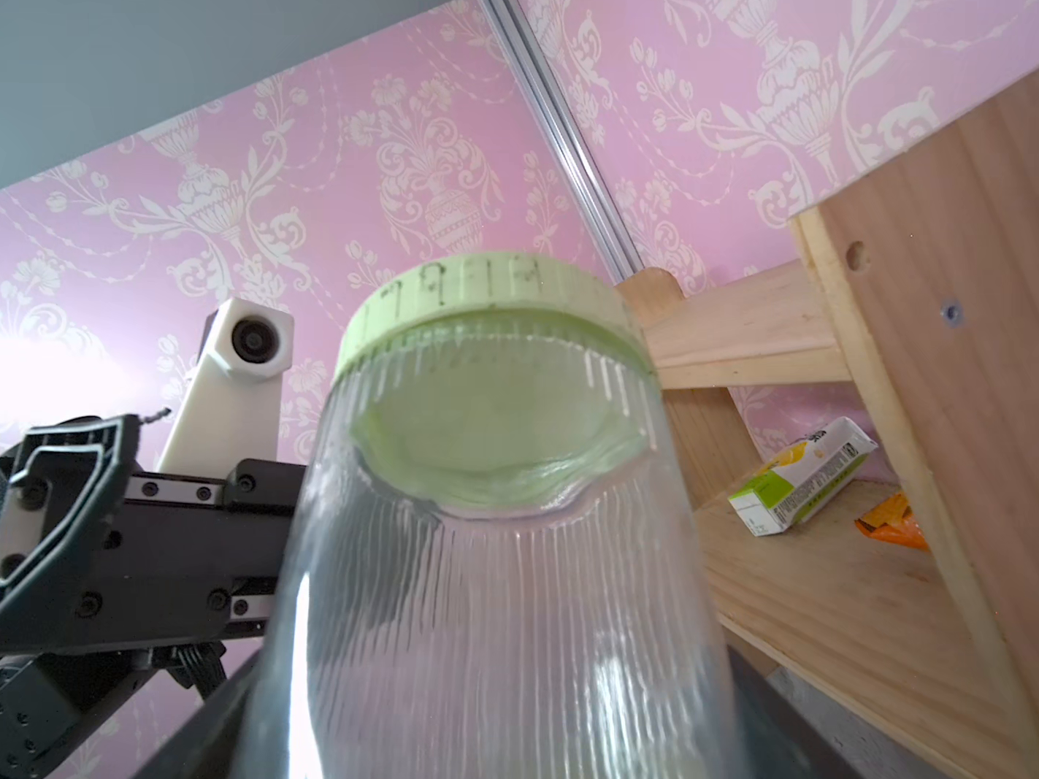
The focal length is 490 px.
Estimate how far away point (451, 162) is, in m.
0.716
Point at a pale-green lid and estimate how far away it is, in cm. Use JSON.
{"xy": [556, 284], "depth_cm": 10.5}
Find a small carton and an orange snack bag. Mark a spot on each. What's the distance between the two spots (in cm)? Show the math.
Small carton: pixel (790, 488), depth: about 45.7 cm
Orange snack bag: pixel (888, 524), depth: about 36.6 cm
Gap across the image: about 1.9 cm
Depth gap = 45.7 - 36.6 = 9.1 cm
Total distance = sqrt(gap across the image^2 + depth gap^2) = sqrt(1.9^2 + 9.1^2) = 9.3 cm
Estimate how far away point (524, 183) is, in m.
0.739
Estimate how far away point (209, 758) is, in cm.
6.9
